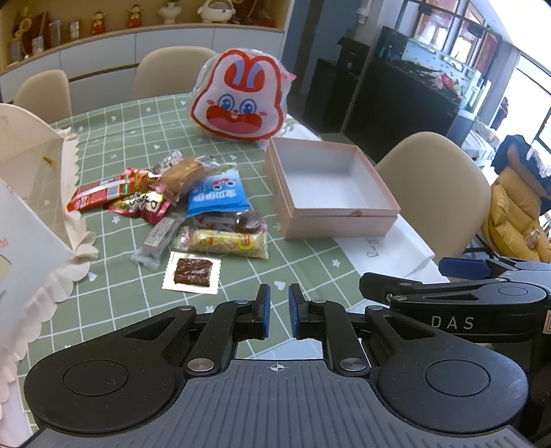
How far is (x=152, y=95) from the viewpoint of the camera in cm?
89.0

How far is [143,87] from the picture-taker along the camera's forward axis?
33.78 inches

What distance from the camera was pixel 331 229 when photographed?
16.03 inches

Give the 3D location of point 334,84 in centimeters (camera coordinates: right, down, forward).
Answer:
(53.6, -132.5, 208.1)

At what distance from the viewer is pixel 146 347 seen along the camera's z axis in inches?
2.45

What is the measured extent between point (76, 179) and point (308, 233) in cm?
46.3

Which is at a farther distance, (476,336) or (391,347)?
(476,336)

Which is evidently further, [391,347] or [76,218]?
[76,218]

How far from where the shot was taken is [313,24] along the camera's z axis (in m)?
2.443

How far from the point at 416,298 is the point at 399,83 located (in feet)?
7.584

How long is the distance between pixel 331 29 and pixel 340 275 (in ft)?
10.286

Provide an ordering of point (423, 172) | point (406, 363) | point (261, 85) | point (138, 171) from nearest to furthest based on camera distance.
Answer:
point (406, 363) < point (138, 171) < point (261, 85) < point (423, 172)

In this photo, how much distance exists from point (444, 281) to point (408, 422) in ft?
1.492

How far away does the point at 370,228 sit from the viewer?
427 millimetres

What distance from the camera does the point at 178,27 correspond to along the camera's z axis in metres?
0.970

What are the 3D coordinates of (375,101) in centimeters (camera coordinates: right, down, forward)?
(92.5, -118.4, 208.3)

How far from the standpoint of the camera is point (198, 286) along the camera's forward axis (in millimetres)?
321

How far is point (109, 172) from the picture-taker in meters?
0.430

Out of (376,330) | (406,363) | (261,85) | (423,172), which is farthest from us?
(423,172)

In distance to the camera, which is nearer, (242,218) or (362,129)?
(242,218)

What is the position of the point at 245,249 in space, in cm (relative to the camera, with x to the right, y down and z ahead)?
(-4.4, 3.0, 35.7)

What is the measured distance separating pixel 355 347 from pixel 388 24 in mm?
2707

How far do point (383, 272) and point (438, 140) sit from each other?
1.833 feet
